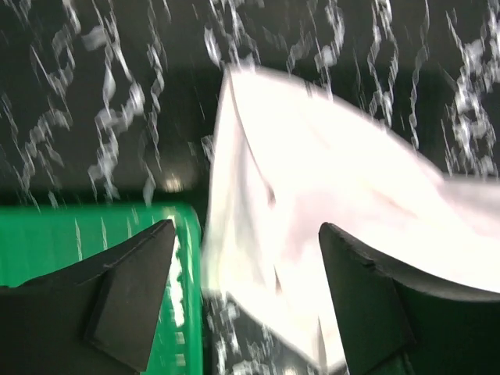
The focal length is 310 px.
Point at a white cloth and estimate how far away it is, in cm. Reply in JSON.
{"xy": [302, 162], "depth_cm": 32.0}
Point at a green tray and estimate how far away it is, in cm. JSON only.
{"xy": [44, 240], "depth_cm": 30.3}
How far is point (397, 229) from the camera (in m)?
0.317
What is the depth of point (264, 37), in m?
0.299
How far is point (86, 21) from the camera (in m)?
0.279
